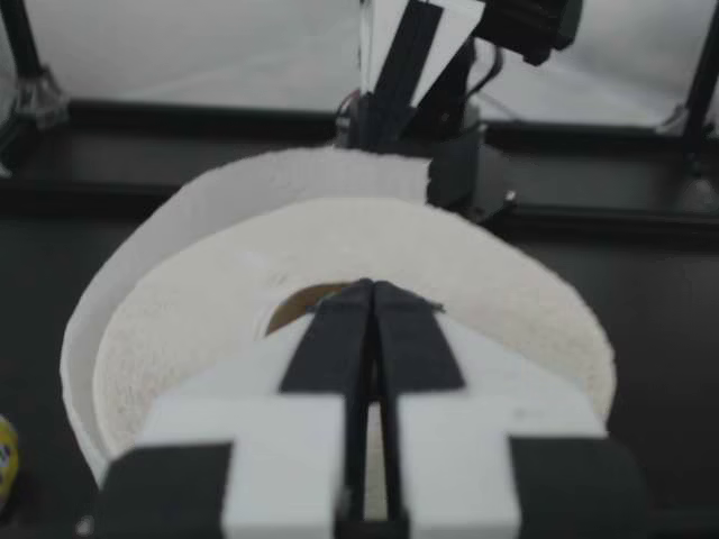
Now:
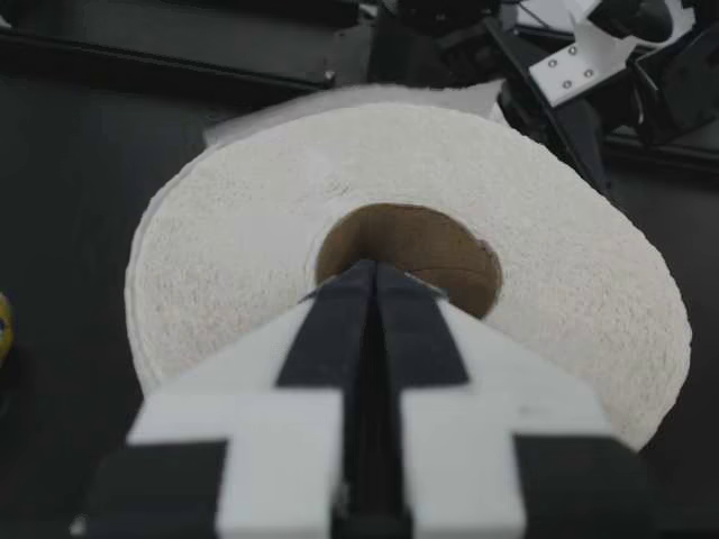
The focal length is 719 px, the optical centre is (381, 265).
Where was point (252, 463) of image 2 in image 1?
on the gripper
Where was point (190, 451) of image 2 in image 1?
on the gripper
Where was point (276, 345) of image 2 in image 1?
moved
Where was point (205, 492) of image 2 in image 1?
on the gripper
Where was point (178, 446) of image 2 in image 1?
on the gripper
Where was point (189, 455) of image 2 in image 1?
on the gripper
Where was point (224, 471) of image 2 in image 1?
on the gripper
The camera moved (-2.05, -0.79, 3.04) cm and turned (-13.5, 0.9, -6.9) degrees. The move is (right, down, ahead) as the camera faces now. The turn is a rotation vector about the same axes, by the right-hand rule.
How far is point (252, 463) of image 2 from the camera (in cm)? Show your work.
Match in image 1: it moves with the camera, so can't triangulate
Estimated depth ≈ 6.1 cm
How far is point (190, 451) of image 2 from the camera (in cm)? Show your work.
Match in image 1: it moves with the camera, so can't triangulate
Estimated depth ≈ 6.3 cm
